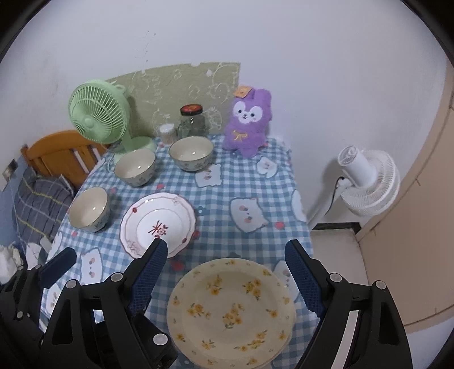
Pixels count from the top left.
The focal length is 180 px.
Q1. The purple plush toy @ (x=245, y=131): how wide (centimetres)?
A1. 11.3 centimetres.

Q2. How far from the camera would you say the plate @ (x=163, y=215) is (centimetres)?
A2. 39.4 centimetres.

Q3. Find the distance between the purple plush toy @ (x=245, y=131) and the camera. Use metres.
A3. 0.494 metres.

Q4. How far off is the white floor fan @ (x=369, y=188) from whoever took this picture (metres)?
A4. 0.486 metres.

